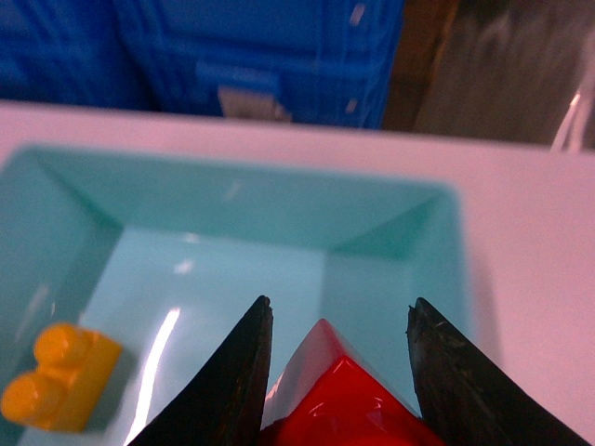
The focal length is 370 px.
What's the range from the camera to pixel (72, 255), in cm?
About 31.5 cm
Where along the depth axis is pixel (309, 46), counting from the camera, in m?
About 0.394 m
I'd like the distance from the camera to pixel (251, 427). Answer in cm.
About 7.9 cm
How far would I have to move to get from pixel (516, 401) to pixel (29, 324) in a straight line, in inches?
About 12.9 in
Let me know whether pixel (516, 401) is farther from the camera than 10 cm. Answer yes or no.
No
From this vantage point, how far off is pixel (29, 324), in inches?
About 11.1 in
